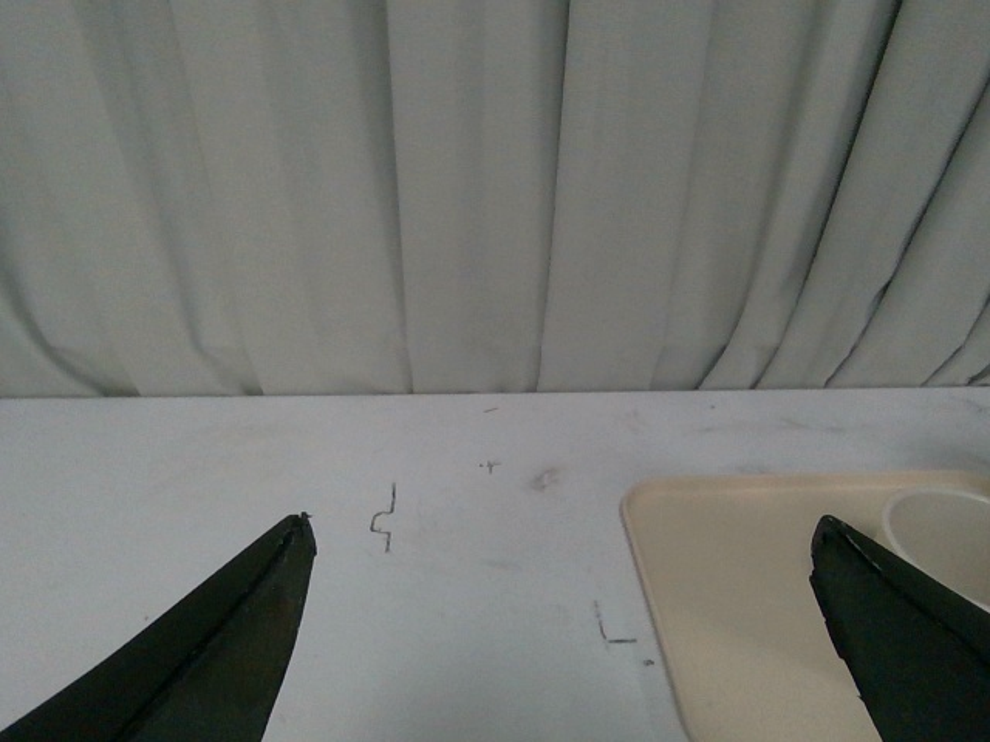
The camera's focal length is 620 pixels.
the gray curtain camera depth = 47 centimetres
